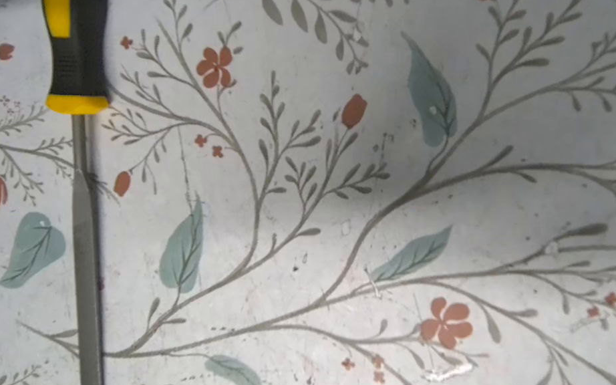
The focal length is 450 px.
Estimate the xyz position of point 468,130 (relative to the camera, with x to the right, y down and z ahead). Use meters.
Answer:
(0.050, -0.018, 0.133)

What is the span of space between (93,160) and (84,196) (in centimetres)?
1.3

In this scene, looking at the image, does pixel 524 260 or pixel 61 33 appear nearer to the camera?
pixel 524 260

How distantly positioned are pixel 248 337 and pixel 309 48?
0.309 feet

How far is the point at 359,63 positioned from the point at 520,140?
2.15 inches

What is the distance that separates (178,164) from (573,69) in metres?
0.131

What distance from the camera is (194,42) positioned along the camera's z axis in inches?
6.14

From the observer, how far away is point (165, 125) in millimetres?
163

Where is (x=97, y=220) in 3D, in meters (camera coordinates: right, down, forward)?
(-0.075, 0.009, 0.175)

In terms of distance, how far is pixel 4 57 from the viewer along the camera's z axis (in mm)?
179

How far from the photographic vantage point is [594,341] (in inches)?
5.09

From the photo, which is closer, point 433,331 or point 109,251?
point 433,331

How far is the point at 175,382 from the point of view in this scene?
0.173m

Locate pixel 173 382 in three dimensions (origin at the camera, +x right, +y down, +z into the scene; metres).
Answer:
(-0.047, 0.064, 0.174)

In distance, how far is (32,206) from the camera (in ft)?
0.599

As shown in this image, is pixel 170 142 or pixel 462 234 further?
pixel 170 142

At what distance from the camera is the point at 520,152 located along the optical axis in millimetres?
129

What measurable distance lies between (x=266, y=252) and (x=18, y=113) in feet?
0.346

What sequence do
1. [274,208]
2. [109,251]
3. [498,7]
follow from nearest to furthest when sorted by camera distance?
[498,7]
[274,208]
[109,251]

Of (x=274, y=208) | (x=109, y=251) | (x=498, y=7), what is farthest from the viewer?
(x=109, y=251)

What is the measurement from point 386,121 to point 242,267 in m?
0.068

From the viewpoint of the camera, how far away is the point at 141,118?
16.5 cm

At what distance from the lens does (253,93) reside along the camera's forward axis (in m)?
0.152
